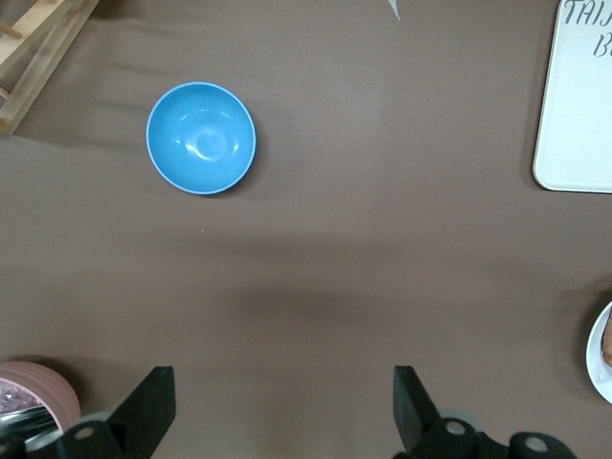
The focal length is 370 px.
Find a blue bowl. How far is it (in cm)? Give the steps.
Pixel: (201, 129)
Edge pixels: (201, 82), (201, 193)
Size in the image = 193 − 82 = 111 px
True size ≈ 13.5 cm
Distance = focal length × true size ÷ size in the image = 370 × 13.5 ÷ 111 = 45.0 cm
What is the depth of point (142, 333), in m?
0.554
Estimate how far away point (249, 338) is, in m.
0.557
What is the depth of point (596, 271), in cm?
54.5
